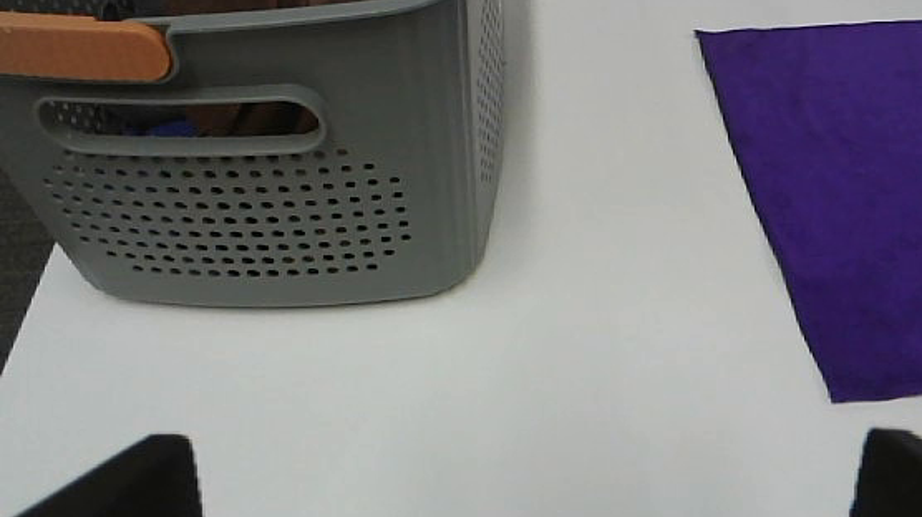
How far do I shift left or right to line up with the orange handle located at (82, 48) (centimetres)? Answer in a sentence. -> To line the gripper up with the orange handle located at (82, 48), it needs to move 16.4 cm to the left.
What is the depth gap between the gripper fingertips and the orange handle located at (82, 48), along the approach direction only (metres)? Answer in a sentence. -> The approach-axis offset between the TCP and the orange handle located at (82, 48) is 0.221 m.
